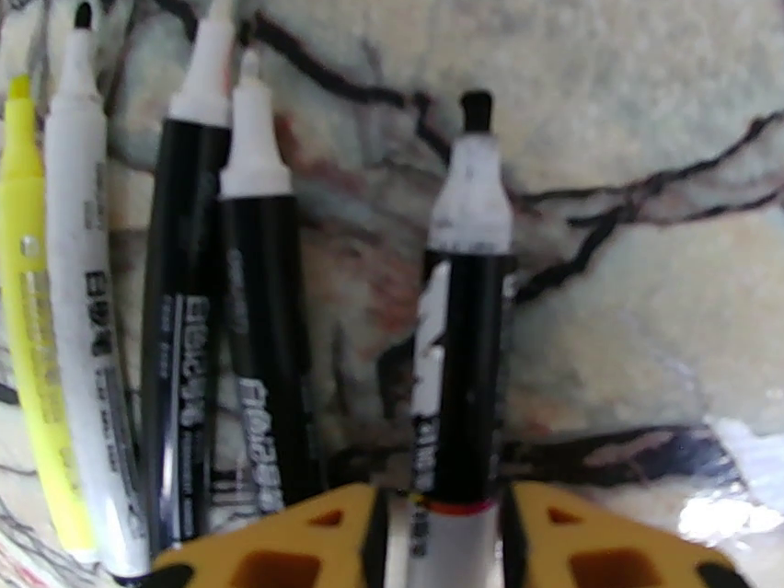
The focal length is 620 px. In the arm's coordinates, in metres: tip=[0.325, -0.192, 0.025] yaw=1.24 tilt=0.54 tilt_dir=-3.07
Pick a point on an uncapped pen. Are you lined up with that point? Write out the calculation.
Uncapped pen: at (461, 322)
Where the gripper would land: (415, 487)
Gap right in the picture: about 0.008 m
Gap up in the picture: about 0.029 m
Picture right, in the arm's axes = (cos(yaw), sin(yaw)) = (cos(1.24), sin(1.24)) = (0.325, 0.946)
Picture up, in the arm's axes = (-sin(yaw), cos(yaw)) = (-0.946, 0.325)
Move = gap right * picture right + gap up * picture up = 0.008 * (0.325, 0.946) + 0.029 * (-0.946, 0.325) = (-0.025, 0.017) m
Target = tip + move = (0.325, -0.192) + (-0.025, 0.017) = (0.300, -0.175) m
Length of the move = sqrt((-0.025)^2 + 0.017^2) = 0.030 m
Lined up (within 0.02 m)? 0.030 >= 0.02, so no
